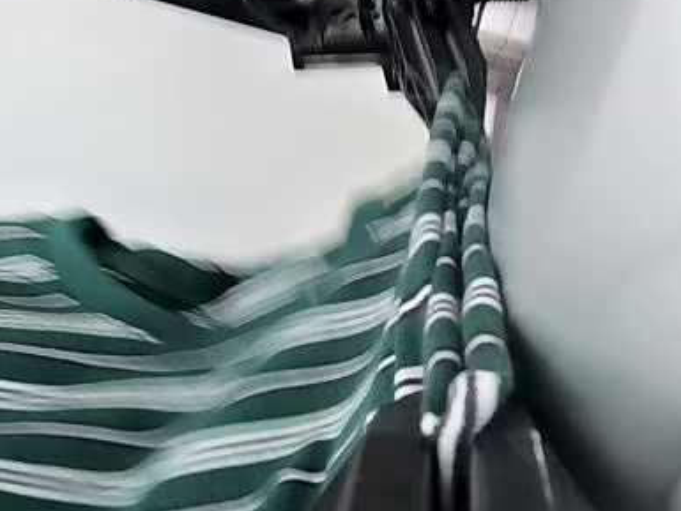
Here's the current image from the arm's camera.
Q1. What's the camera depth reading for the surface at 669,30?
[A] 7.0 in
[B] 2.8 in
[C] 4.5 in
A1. B

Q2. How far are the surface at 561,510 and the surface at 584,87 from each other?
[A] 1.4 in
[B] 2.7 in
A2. B

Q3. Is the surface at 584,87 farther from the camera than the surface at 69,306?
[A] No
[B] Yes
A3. A

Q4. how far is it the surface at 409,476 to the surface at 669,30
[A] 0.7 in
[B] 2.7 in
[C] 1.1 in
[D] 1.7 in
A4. B

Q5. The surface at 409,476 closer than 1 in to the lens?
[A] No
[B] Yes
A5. A

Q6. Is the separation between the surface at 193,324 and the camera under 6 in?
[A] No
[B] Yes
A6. A

